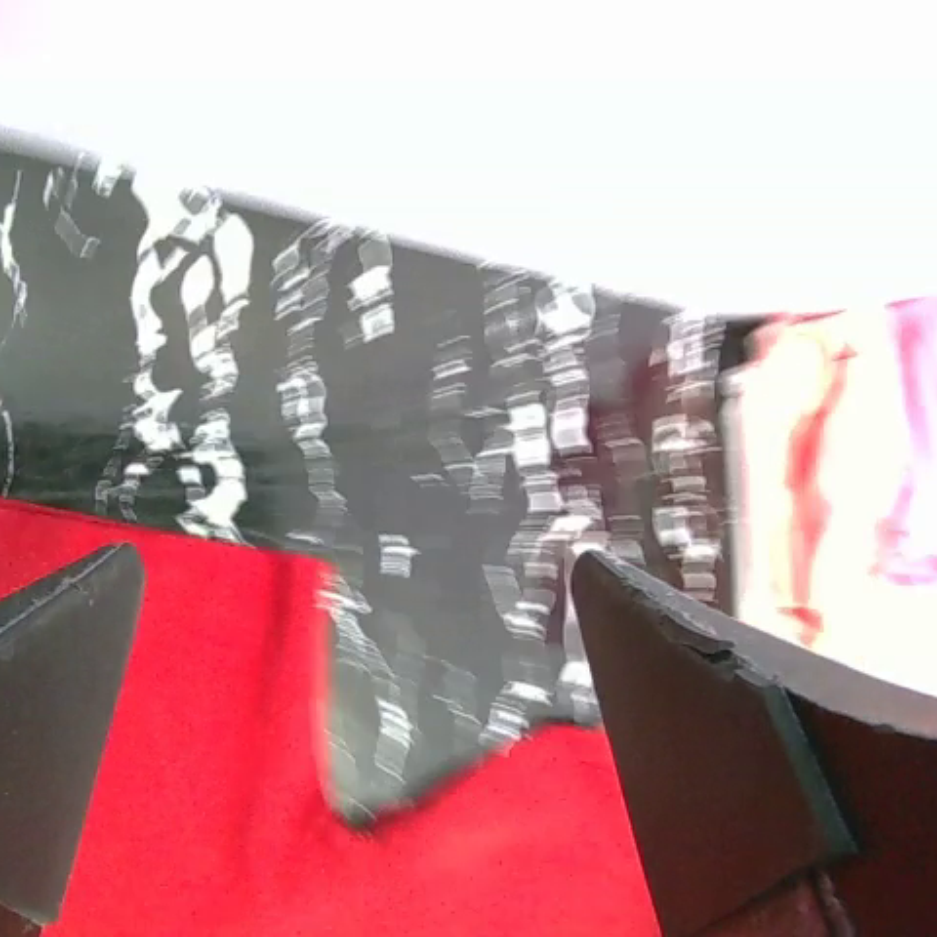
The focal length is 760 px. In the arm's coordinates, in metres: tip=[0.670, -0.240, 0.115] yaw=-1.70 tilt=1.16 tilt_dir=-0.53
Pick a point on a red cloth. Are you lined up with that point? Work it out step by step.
Red cloth: at (213, 834)
Where the gripper would land if lowered vertically: (139, 573)
Gap right in the image ≈ 0.029 m
Gap up in the image ≈ -0.079 m
Image right, in the arm's axes = (cos(yaw), sin(yaw)) = (cos(-1.70), sin(-1.70)) = (-0.129, -0.992)
Image up, in the arm's axes = (-sin(yaw), cos(yaw)) = (0.992, -0.129)
Move = gap right × image right + gap up × image up = 0.029 × (-0.129, -0.992) + (-0.079) × (0.992, -0.129) = (-0.082, -0.019) m
Target = tip + move = (0.670, -0.240) + (-0.082, -0.019) = (0.588, -0.259) m
Length of the move = √((-0.082)² + (-0.019)²) = 0.084 m
Lined up (within 0.02 m)? 0.084 ≥ 0.02, so no
